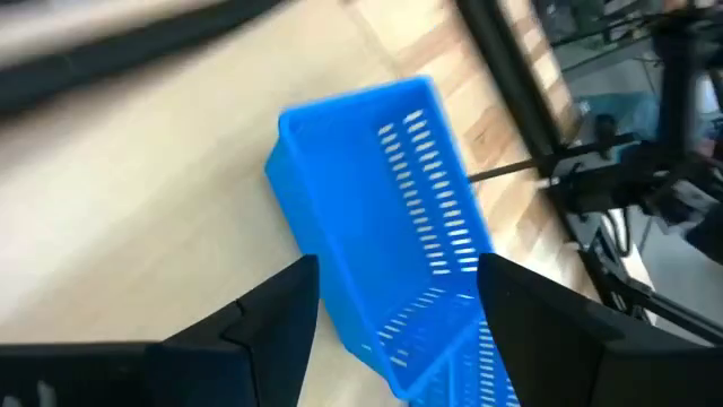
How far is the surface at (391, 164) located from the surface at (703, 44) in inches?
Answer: 15.6 inches
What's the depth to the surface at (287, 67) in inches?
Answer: 9.5 inches
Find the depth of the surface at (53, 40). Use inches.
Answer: 7.4 inches
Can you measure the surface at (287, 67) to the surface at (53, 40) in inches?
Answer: 4.8 inches
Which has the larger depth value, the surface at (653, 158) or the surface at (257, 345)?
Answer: the surface at (653, 158)
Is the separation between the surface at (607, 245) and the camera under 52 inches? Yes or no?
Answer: yes
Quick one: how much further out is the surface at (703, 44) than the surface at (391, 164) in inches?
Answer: 4.5 inches
